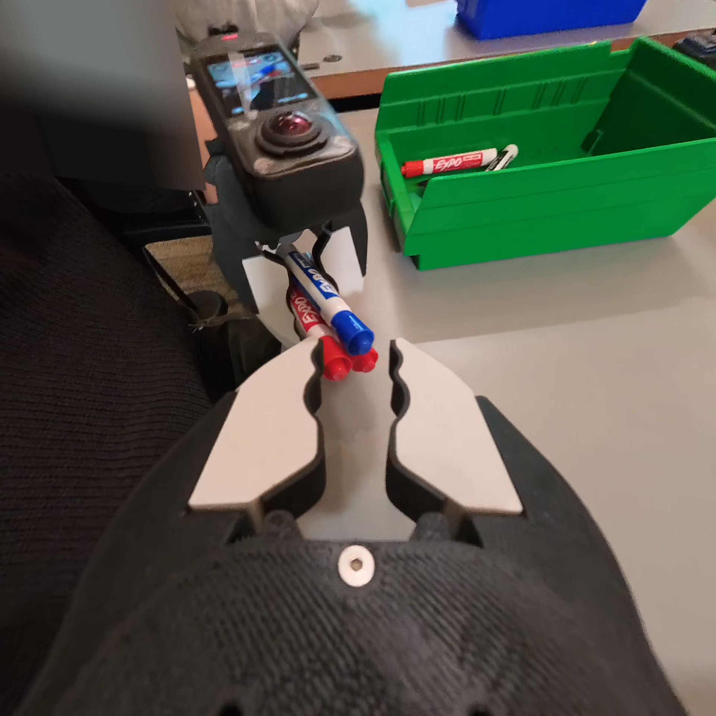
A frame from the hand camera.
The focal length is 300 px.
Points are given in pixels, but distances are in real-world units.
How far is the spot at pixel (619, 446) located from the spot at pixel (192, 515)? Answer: approximately 26.9 cm
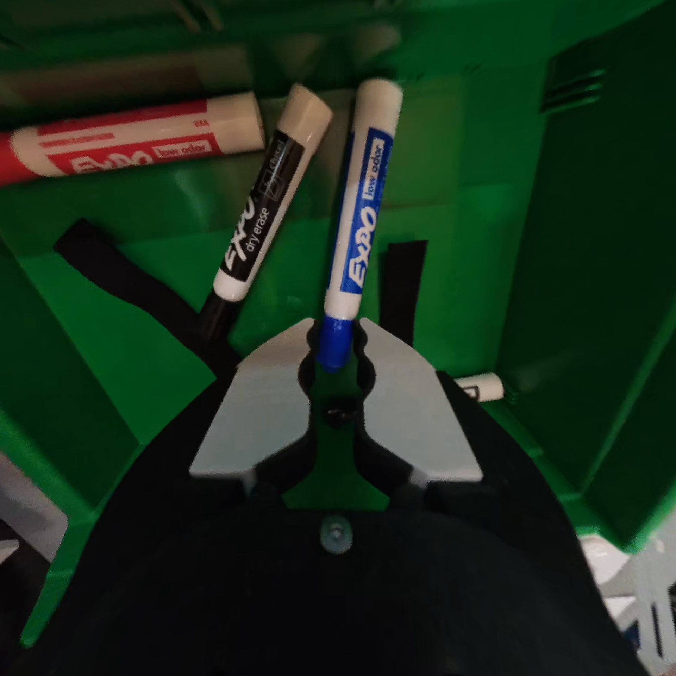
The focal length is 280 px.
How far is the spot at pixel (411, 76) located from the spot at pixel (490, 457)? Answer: approximately 14.5 cm
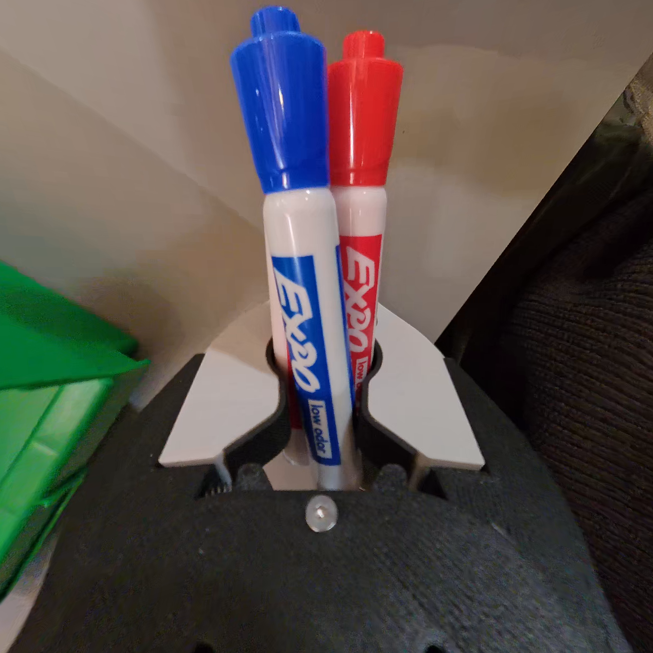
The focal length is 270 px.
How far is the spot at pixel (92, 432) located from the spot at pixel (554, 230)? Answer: approximately 30.0 cm
